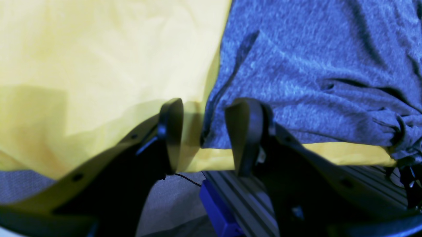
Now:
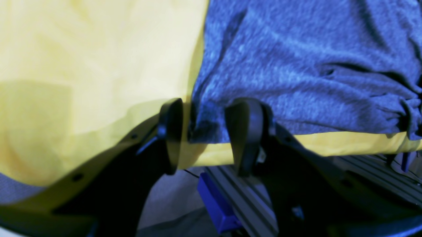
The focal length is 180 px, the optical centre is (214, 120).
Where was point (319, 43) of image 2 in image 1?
[321, 61]
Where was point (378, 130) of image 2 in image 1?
[375, 141]
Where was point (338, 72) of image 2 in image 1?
[338, 87]
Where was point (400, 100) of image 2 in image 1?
[396, 116]
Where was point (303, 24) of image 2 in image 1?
[307, 43]
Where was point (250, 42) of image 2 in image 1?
[260, 60]
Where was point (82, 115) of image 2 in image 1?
[112, 119]
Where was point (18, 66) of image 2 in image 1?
[63, 75]
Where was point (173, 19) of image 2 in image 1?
[194, 38]
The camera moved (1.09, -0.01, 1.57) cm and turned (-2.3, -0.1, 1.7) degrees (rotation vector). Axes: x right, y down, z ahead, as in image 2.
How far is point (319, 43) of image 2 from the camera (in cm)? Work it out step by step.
Match in image 1: (321, 61)
Lens distortion: small
Corrected for the turn = (321, 61) rotated by (2.3, 0.1, -1.7) degrees = (321, 50)
Disparity in y = 50 - 43 = 7 px, too small to triangulate
Depth by eye ≈ 17.4 cm
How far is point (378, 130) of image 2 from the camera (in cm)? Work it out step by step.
Match in image 1: (375, 141)
Lens distortion: small
Corrected for the turn = (375, 141) rotated by (2.3, 0.1, -1.7) degrees = (375, 129)
Disparity in x = 375 - 378 = -3 px, too small to triangulate
Depth by eye ≈ 22.9 cm
